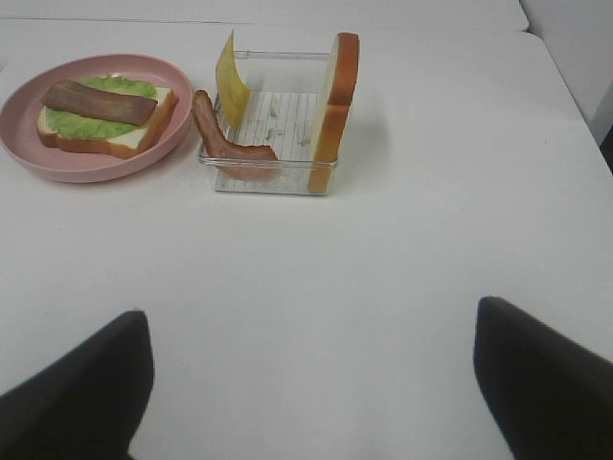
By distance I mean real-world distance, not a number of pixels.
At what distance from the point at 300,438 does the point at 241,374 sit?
63 mm

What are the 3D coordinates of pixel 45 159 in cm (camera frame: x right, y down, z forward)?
(-27.2, -5.6, 50.4)

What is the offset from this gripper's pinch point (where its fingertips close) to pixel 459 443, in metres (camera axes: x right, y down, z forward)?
(0.102, 0.123, 0.204)

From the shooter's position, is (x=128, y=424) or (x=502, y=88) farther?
(x=502, y=88)

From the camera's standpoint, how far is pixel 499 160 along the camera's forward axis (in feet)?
1.665

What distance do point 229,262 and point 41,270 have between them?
0.162 m

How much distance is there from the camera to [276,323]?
38.5 centimetres

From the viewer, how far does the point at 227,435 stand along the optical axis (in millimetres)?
330

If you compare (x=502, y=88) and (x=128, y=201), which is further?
(x=502, y=88)

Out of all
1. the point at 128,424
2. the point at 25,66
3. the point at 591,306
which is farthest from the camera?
the point at 25,66

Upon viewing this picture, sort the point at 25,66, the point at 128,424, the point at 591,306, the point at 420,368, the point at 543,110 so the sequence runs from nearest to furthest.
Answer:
the point at 128,424, the point at 420,368, the point at 591,306, the point at 543,110, the point at 25,66

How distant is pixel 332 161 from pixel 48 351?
27.7cm

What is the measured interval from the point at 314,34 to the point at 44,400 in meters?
0.662

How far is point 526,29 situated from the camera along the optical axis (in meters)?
0.684

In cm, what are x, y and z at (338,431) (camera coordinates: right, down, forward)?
(2.2, 15.0, 33.0)

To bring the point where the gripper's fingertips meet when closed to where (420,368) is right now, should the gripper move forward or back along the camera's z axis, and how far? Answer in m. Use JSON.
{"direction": "forward", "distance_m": 0.239}

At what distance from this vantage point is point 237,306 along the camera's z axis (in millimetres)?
396

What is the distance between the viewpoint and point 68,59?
2.098 ft

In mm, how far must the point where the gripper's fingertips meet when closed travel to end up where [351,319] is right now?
274

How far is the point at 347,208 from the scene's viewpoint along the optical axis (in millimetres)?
466

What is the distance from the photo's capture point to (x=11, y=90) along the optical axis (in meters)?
0.594

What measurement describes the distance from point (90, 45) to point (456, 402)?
2.066 ft

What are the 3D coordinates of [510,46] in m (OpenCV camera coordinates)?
(0.273, -0.223, 0.649)

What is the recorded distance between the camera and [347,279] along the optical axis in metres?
0.412

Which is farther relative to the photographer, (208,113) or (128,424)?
(208,113)

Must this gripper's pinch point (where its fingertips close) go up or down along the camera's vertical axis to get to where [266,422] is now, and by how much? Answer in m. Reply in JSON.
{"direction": "down", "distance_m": 0.114}

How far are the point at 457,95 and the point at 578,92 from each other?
13.5cm
